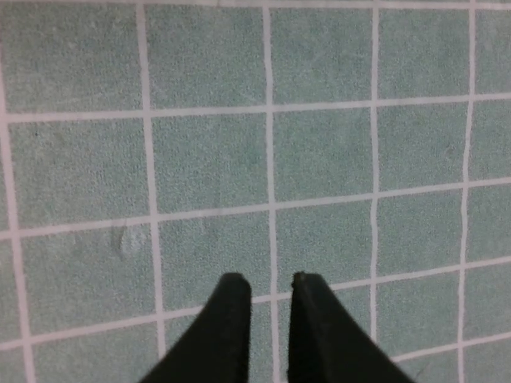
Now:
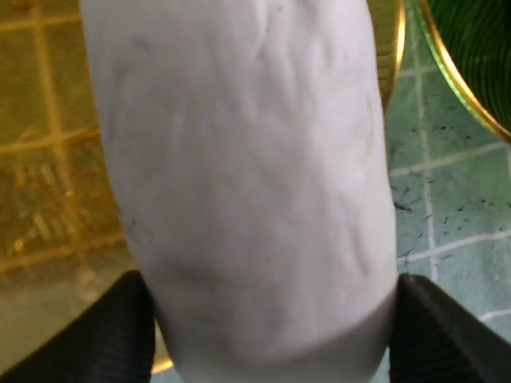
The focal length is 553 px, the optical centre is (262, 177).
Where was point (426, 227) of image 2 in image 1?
out of view
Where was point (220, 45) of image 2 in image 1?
out of view
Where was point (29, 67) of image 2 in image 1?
out of view
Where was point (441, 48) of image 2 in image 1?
out of view
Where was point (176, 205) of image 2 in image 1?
out of view
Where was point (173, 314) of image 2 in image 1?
out of view
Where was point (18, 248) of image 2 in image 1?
out of view
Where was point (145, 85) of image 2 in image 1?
out of view
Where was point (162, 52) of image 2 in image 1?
out of view
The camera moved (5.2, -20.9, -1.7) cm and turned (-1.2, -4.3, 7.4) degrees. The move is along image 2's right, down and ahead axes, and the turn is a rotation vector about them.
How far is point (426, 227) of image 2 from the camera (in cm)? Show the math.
Match in image 1: out of view, so can't triangulate
Depth ≈ 24.2 cm
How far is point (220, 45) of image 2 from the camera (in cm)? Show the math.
Match in image 1: out of view, so can't triangulate
Depth ≈ 8.1 cm
